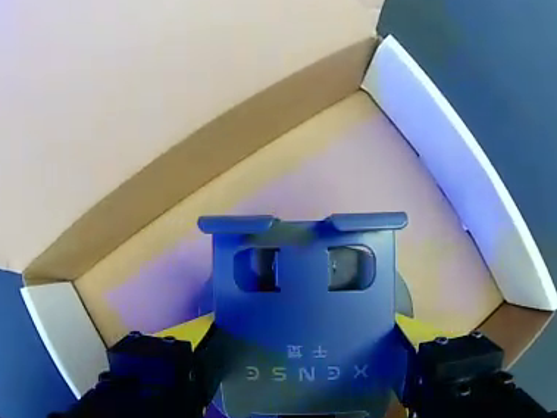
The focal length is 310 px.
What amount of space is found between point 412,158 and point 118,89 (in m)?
0.127

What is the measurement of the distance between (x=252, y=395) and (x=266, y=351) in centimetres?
1.8

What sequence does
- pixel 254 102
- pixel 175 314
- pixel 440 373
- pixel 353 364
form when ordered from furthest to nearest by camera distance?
pixel 175 314
pixel 254 102
pixel 353 364
pixel 440 373

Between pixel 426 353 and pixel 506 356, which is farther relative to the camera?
pixel 506 356

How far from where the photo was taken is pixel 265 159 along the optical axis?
0.458ft

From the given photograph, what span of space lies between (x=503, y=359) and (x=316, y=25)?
0.394 feet

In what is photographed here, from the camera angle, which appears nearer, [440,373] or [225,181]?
[440,373]

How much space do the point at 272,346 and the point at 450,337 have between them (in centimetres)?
5.4

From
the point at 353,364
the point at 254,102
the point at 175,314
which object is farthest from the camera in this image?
the point at 175,314

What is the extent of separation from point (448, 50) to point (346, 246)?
0.455 ft

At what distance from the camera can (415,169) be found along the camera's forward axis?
0.135 m

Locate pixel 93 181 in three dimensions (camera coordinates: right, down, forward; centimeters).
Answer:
(-6.7, -0.9, 9.7)

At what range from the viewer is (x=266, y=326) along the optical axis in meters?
0.090

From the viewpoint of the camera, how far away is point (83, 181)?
0.096 m

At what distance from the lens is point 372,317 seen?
0.087 m

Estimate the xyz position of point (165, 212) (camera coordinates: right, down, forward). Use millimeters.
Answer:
(-53, 2, 139)

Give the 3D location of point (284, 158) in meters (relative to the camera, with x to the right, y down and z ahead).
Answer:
(0.003, -0.023, 0.139)

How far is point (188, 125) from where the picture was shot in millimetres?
101

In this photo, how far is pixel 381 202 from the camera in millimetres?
135

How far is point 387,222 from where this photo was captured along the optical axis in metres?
0.083

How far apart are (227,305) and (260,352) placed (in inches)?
0.72

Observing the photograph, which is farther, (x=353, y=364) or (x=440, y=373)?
(x=353, y=364)

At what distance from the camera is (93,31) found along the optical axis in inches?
3.05
